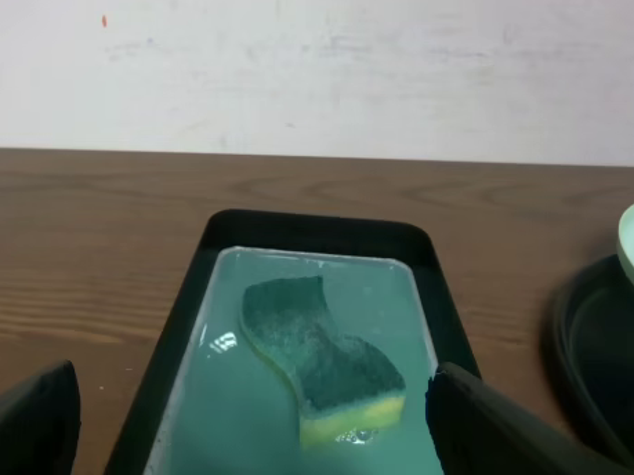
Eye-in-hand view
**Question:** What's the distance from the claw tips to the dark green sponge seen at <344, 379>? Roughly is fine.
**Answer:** That's about 18 centimeters.

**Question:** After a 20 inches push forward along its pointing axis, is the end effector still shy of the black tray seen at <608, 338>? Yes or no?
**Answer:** No.

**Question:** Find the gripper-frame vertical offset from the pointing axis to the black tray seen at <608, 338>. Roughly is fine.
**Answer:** The TCP, moving up or down in the tool frame to center on the black tray seen at <608, 338>, needs to go 15 centimeters down.

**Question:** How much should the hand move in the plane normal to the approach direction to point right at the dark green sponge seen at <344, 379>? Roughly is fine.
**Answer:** Shift 5 centimeters to the right and 12 centimeters down.

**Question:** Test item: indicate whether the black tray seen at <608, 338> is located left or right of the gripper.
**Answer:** Right.

